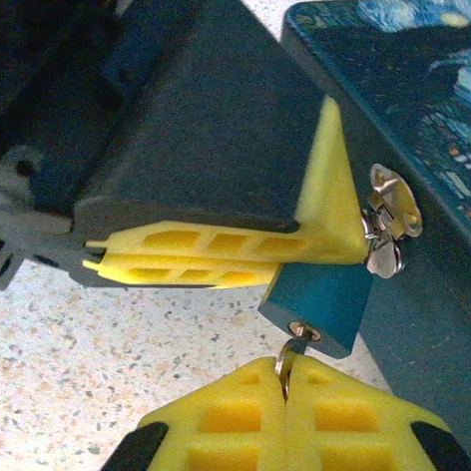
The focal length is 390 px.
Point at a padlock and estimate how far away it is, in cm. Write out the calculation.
Pixel: (319, 296)
Opposite edges: (279, 272), (360, 318)
Span in pixels = sqrt((360 - 279)^2 + (318 - 272)^2) = 93 px
Physical span: about 2.3 cm
Distance = focal length * physical span / span in pixels = 390 * 2.3 / 93 = 9.6 cm
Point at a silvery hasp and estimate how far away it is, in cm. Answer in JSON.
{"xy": [390, 225], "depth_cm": 10.8}
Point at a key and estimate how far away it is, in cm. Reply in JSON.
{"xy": [282, 362], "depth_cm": 8.6}
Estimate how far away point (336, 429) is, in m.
0.074
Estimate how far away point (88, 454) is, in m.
0.142
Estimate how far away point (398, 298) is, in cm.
12.5
